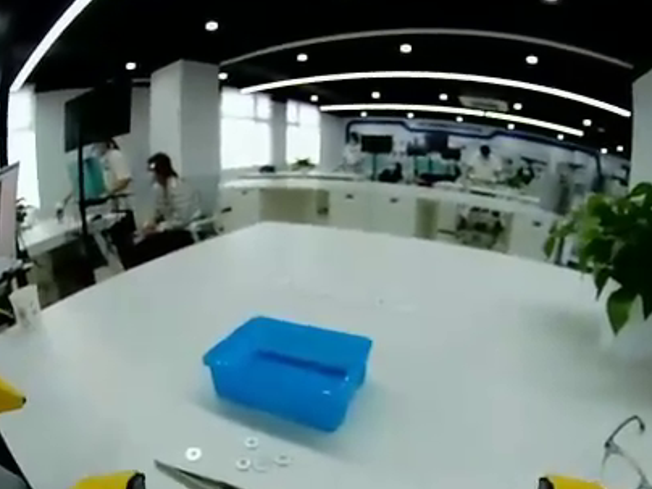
### I need the actual distance from the point at x=158, y=313 to the point at x=171, y=309, not the on-screen one.
Approximately 0.03 m.

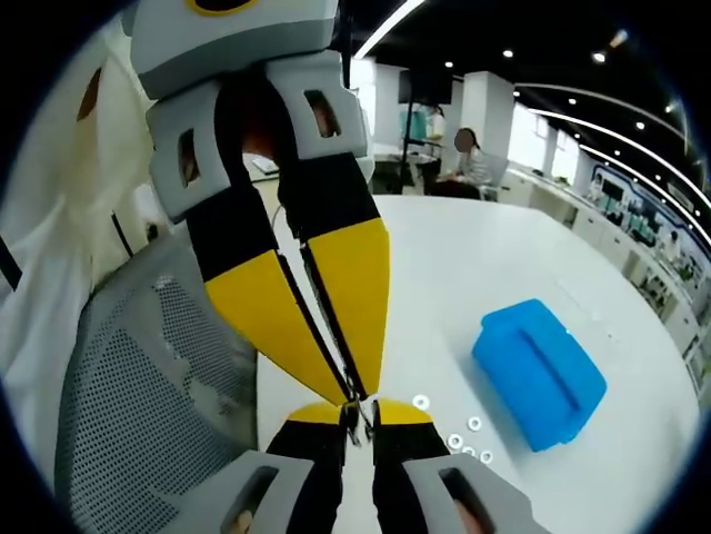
### I need the actual distance from the point at x=293, y=243 to the point at x=478, y=120, not the on-screen one.
Approximately 4.22 m.

